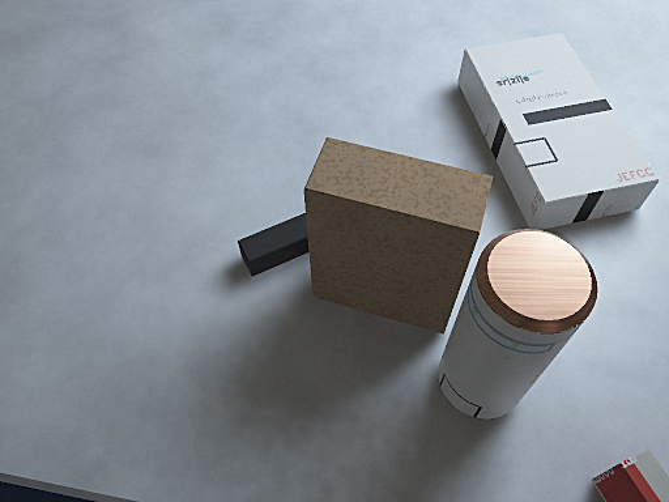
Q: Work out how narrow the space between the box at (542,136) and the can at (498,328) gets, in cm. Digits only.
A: 9.6
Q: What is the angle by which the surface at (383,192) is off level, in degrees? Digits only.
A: 0
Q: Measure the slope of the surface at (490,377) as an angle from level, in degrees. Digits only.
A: 90
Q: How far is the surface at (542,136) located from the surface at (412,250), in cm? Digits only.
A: 17.9
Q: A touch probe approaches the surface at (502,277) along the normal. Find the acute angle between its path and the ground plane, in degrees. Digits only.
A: 90
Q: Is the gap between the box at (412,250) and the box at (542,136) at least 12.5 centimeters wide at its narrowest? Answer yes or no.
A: No.
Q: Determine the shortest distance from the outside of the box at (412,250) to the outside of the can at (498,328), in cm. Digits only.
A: 1.0
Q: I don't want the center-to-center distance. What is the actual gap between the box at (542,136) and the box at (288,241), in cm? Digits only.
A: 13.9
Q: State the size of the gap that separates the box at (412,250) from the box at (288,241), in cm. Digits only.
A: 0.7
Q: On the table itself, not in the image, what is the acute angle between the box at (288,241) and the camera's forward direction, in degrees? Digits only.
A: 64
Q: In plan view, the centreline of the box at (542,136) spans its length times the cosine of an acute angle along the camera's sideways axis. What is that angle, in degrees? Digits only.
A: 77
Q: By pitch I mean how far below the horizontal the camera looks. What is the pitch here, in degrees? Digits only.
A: 58
